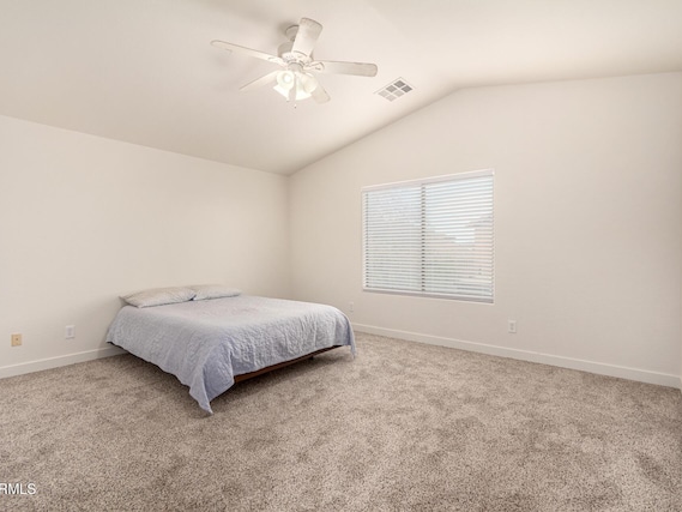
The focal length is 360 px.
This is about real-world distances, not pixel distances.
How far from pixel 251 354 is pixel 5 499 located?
1.51 m

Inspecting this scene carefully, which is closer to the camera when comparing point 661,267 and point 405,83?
point 661,267

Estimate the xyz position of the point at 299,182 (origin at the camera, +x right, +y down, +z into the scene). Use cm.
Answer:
(-66, -115, 562)

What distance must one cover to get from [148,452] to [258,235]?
11.9 ft

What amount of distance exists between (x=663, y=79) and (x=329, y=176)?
11.9 ft

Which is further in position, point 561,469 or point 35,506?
point 561,469

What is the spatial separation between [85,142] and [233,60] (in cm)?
188

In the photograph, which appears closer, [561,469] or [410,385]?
[561,469]

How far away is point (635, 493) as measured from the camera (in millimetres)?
1726

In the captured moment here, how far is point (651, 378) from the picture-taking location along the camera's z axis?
311 centimetres

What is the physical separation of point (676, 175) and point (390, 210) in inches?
108

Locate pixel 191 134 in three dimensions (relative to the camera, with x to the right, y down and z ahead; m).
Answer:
(-1.68, -1.36, 4.00)

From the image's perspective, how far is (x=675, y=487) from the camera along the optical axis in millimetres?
1771

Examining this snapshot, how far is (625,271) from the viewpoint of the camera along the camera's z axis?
10.5 ft

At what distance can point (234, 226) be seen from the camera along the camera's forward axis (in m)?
5.01

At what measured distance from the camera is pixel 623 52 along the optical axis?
9.14ft

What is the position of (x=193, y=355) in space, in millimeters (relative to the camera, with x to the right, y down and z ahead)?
(-1115, 750, 2694)

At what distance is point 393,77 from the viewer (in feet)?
11.7

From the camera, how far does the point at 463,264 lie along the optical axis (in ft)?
13.6

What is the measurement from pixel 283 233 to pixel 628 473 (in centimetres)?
477

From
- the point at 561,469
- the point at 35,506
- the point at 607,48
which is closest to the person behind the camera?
the point at 35,506

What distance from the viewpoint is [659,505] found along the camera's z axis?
1648 mm

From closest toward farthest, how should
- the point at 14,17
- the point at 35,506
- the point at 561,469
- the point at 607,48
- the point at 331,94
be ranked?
the point at 35,506, the point at 561,469, the point at 14,17, the point at 607,48, the point at 331,94
